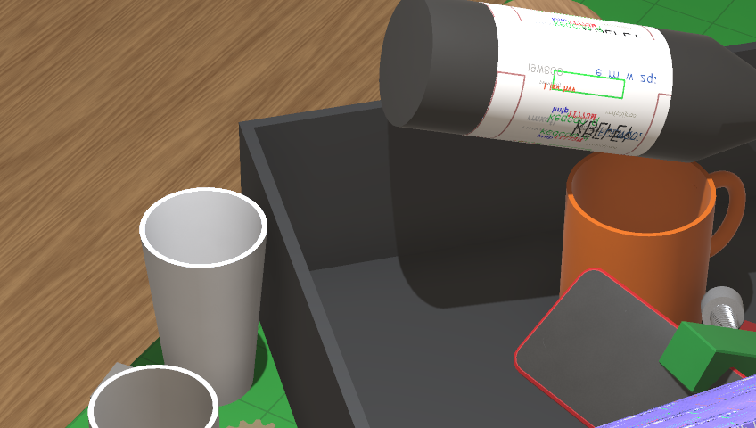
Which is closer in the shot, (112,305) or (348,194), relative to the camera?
(348,194)

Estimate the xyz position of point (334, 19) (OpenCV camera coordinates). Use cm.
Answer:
(-5.7, -25.7, 340.9)

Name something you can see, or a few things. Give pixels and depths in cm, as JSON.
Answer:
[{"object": "bolt", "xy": [722, 308], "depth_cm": 151.5}, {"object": "cup", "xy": [207, 295], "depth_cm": 144.3}]

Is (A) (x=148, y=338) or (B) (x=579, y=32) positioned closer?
(B) (x=579, y=32)

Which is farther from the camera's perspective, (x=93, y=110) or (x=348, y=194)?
(x=93, y=110)

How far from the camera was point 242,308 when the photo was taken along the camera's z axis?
1.463 meters

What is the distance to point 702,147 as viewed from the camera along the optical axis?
1.502 m

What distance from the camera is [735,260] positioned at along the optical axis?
161.0cm

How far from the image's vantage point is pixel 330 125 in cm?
153.4

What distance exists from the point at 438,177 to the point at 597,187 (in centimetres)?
9.8

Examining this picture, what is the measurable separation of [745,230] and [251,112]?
1.665 metres

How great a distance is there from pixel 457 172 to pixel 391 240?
2.41 inches

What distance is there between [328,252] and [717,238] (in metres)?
0.238

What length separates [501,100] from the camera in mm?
1442

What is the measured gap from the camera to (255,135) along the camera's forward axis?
1514 millimetres

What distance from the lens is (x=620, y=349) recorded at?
1.395 m

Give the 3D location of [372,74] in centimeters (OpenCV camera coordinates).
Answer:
(-0.7, -17.9, 331.2)

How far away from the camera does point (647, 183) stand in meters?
1.564
